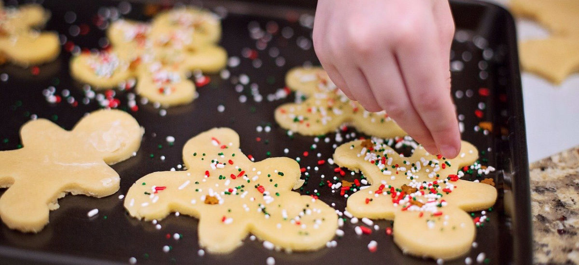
Prompt: Say whether the raw cookie dough seen at 235,197 sits closer to the lens than the spot at pixel 285,5 does.
Response: Yes

Prompt: How far away from the viewer does the spot at pixel 297,198 sit? Answer in cm.
Response: It's 37.9 cm away.

Prompt: Where along the depth axis is the spot at pixel 406,95, counting from the camera? Answer in cm.
Response: Somewhere near 35.3 cm.

Prompt: I want to know how far the spot at pixel 35,73 is from the camera. Answer in cm.
Response: I'd estimate 46.0 cm.

Prompt: Taking depth into account, what's the distance between the spot at pixel 35,73 and the raw cookie dough seen at 235,197? Answer in cm.
Response: Around 15.3 cm.

